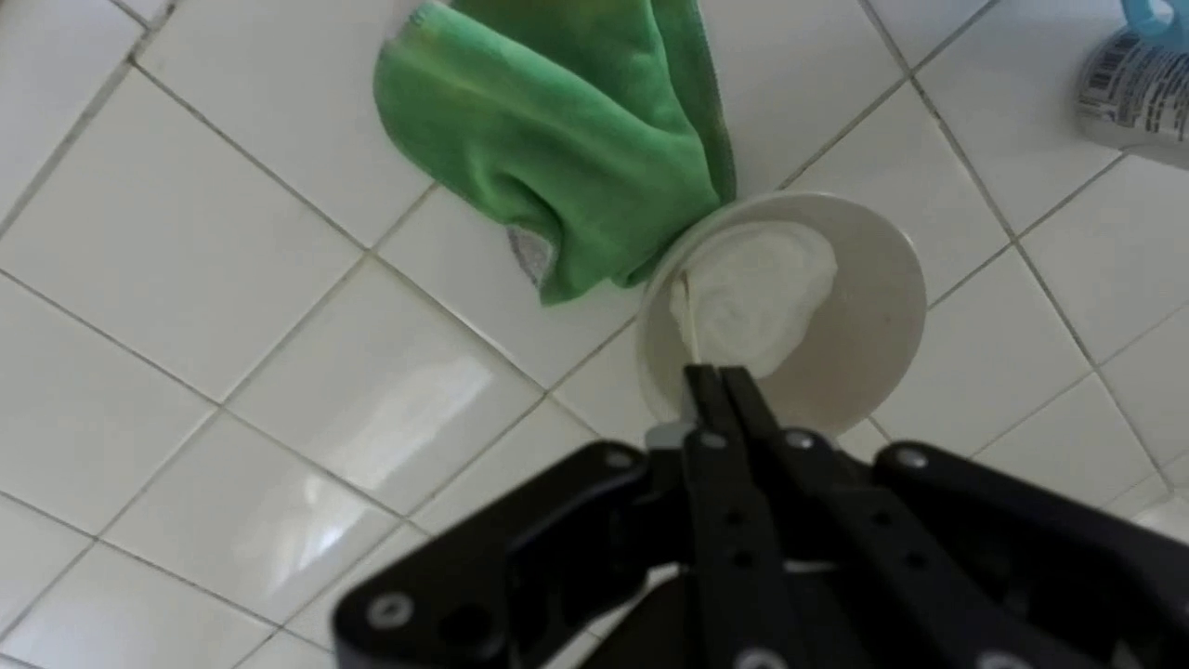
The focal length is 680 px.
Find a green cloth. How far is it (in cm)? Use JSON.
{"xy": [567, 139], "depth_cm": 26.1}
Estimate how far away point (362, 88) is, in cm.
27.3
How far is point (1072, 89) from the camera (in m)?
0.31
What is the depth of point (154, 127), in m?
0.27
